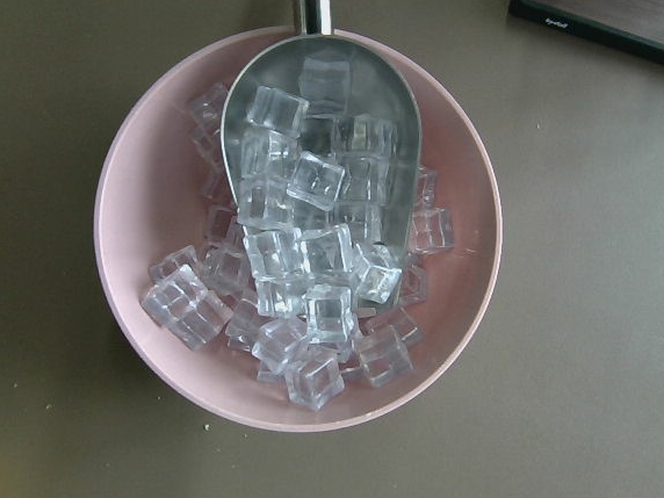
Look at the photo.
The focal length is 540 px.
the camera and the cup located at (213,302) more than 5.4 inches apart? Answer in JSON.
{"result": null}

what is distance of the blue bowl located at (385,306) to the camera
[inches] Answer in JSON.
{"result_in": null}

